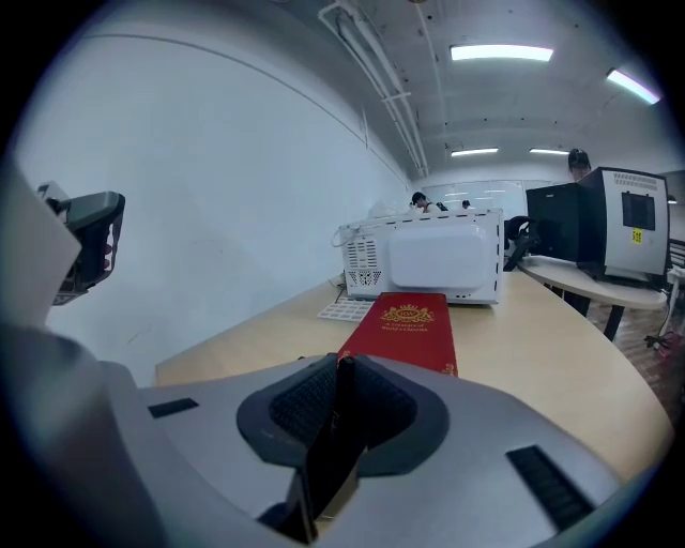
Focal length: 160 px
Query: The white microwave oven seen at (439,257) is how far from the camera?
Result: 359 mm.
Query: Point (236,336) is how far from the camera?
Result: 411 mm.
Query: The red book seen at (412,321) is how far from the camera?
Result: 293 mm.
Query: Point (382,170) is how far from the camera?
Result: 2236 mm.
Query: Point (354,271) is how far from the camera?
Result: 527 mm.
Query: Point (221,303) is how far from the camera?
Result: 563 mm.
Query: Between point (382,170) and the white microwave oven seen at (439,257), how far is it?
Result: 2495 mm.
